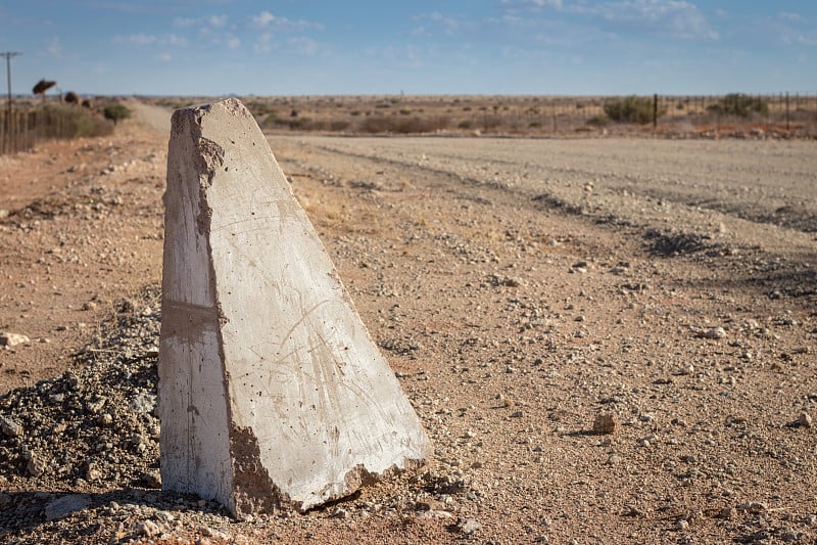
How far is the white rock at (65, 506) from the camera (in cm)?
379.7
